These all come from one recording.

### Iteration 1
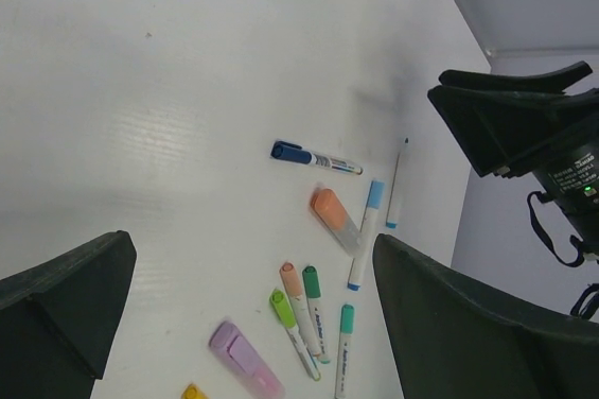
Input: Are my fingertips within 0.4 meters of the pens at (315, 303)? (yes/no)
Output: yes
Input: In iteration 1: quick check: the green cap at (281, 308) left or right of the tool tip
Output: right

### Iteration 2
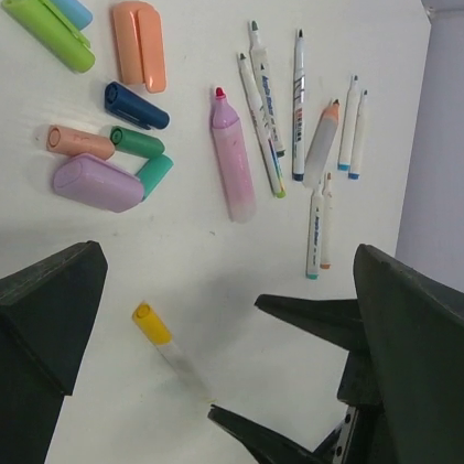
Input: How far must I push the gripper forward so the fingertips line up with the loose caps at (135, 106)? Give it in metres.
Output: 0.098

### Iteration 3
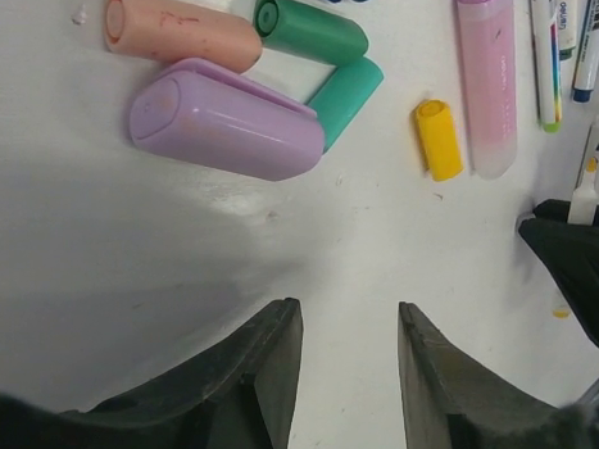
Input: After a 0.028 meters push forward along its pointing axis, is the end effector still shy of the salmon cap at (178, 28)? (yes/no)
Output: no
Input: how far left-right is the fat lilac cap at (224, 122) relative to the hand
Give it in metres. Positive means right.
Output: -0.024
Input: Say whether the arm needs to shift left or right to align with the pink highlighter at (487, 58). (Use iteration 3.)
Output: right
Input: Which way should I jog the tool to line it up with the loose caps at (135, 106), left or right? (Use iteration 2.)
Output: left
